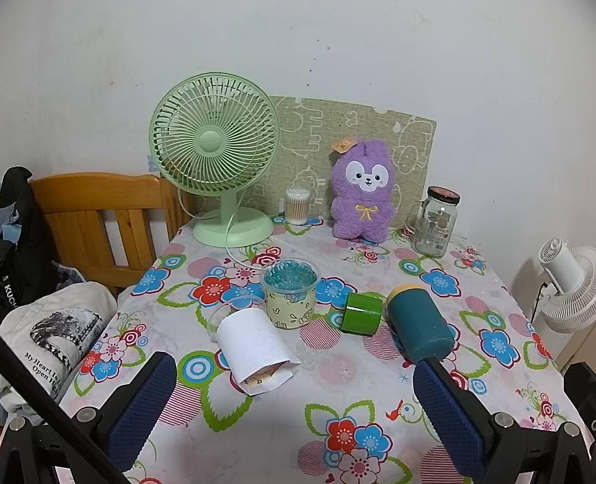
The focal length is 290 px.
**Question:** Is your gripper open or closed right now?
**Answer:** My gripper is open, with its fingers spread wide apart.

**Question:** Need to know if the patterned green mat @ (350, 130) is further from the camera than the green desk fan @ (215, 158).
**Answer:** yes

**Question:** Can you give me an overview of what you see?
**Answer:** I see a table with a floral tablecloth holding a green fan, a purple plush toy, a glass jar and several cups and containers, some lying on their sides. Behind it are a patterned board and a pale wall, with a wooden chair or bench back on the left and a white fan on the right. My two gripper fingers are at the bottom of the view.

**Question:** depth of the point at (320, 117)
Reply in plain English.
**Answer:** Depth: 60.1 cm.

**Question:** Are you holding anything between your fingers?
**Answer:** No, there is nothing held between my fingers.

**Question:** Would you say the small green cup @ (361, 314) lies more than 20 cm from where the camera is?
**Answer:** yes

